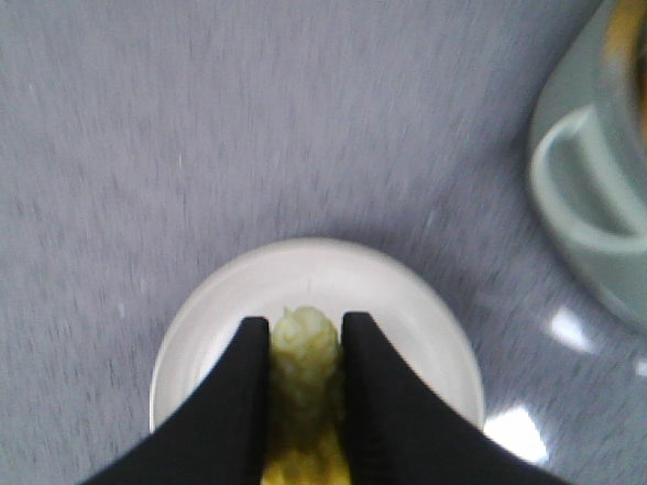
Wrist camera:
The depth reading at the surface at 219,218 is 15.1 inches.
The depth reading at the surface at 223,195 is 15.3 inches.
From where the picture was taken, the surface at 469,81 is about 15.5 inches away.
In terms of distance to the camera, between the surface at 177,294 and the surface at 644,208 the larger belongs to the surface at 177,294.
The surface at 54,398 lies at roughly 14.7 inches from the camera.
